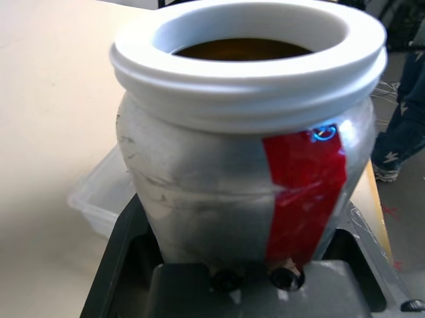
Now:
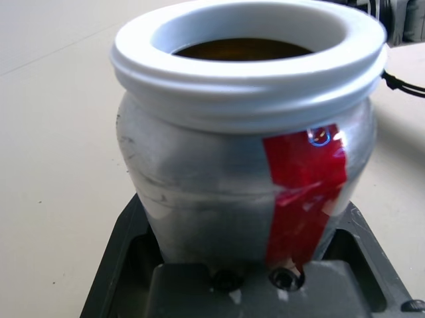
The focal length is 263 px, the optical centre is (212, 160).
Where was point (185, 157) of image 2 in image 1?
moved
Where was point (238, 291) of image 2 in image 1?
on the gripper
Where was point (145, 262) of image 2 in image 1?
on the gripper
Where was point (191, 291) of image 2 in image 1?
on the gripper
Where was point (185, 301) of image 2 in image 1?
on the gripper
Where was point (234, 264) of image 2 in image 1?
on the gripper
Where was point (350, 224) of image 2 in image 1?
on the gripper
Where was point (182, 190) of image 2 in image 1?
moved
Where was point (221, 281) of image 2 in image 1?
on the gripper
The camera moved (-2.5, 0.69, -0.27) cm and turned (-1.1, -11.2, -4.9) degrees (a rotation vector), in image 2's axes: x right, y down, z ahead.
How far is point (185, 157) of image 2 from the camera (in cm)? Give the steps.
In image 1: it moved, so can't triangulate
Depth by eye ≈ 5.8 cm
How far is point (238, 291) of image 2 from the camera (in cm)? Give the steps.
In image 1: it moves with the camera, so can't triangulate
Depth by eye ≈ 5.8 cm
